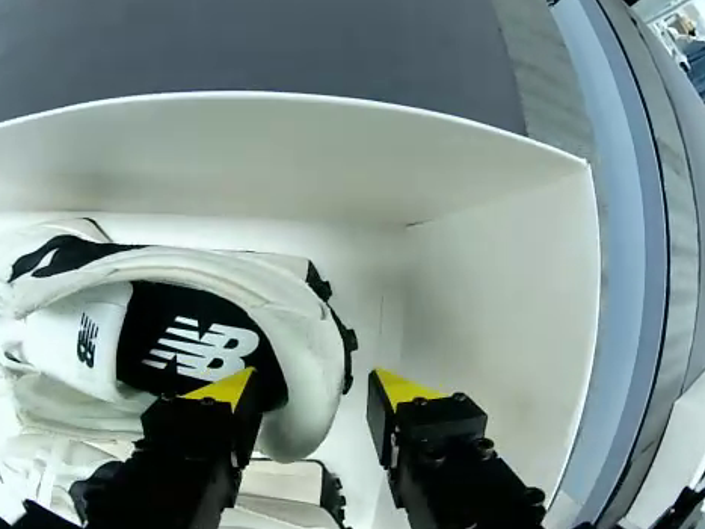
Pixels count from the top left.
Prompt: I'm trying to tell which is farther from the camera, the point at (500, 49) or the point at (450, 307). Tell me briefly.
Response: The point at (500, 49) is deeper.

Prompt: Is it the point at (91, 162) or the point at (317, 189) that's closer to the camera? Tell me briefly.
Response: The point at (91, 162) sits closer.

Prompt: how far away is the point at (209, 11) from the camera in this shot
Tell me briefly.
Response: Its depth is about 18.2 cm.

Prompt: Determine whether the point at (252, 213) is located at a distance greater than 7 cm from the camera.
Response: Yep.

Prompt: The point at (242, 452) is how far from the camera? Tell me briefly.
Response: Estimated at 7.8 cm.

Prompt: Between the point at (91, 162) and the point at (209, 11), how far is it? Tell me briefly.
Response: ~20.5 cm

Prompt: How far off is the point at (500, 49) from the point at (317, 189)? Tell me briefly.
Response: Straight line: 26.9 cm.

Prompt: How far apart, point to point, are the point at (450, 307) and the point at (252, 213)? Tell me briefly.
Response: The distance is about 11.9 cm.

